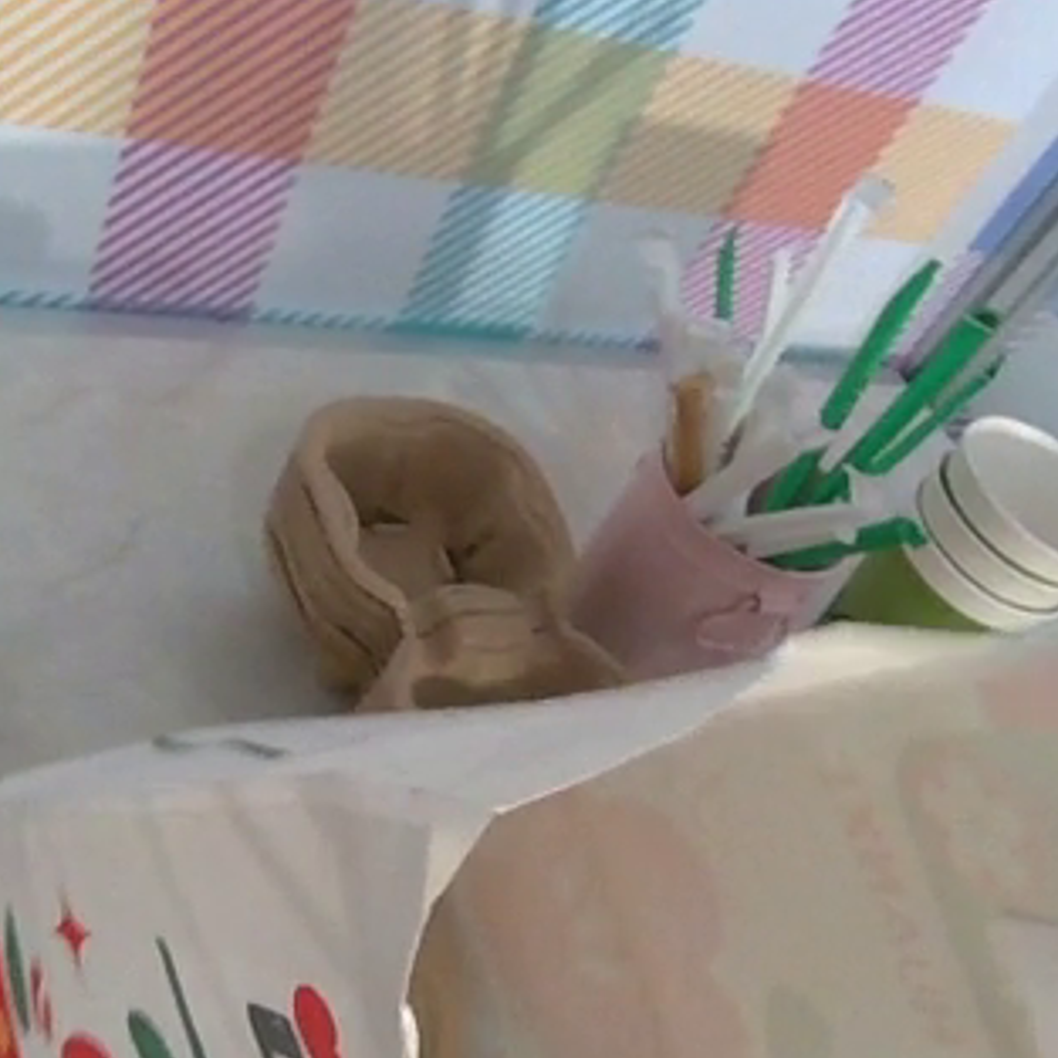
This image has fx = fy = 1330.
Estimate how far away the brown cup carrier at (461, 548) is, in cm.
54.0
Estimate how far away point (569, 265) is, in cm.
75.3
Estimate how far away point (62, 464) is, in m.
0.573
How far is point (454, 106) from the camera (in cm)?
64.0
